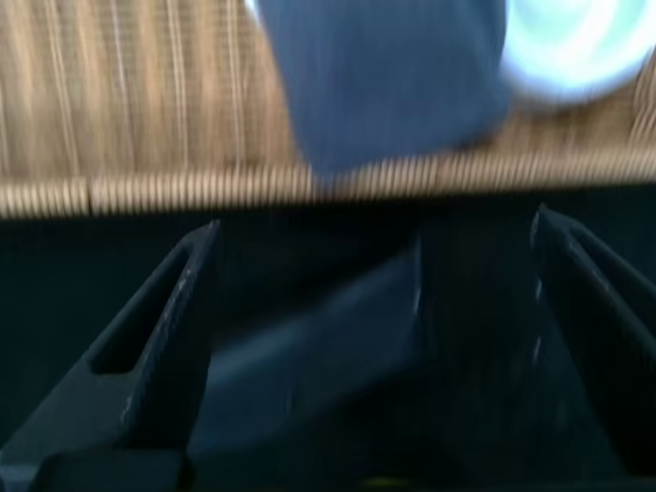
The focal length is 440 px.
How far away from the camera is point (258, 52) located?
213 millimetres

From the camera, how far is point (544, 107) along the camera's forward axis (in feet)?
0.746

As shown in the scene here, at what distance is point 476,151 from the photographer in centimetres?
22.8

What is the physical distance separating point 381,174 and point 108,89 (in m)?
0.137

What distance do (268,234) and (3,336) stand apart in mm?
148

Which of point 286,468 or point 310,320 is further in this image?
point 286,468

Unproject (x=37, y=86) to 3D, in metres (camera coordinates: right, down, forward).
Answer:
(-0.135, -0.074, 0.209)

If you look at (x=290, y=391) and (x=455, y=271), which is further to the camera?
(x=455, y=271)

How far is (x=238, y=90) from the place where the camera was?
0.216m

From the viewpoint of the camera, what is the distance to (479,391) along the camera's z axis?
0.834 feet

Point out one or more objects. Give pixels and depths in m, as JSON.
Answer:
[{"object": "black case", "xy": [310, 358], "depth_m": 0.215}]

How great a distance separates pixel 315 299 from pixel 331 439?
9.1cm

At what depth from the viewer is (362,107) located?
17.3 centimetres

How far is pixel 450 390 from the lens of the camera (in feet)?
0.830

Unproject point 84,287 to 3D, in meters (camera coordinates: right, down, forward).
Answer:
(-0.127, 0.022, 0.234)

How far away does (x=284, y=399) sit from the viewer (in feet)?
0.718

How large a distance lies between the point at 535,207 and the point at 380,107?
0.401ft
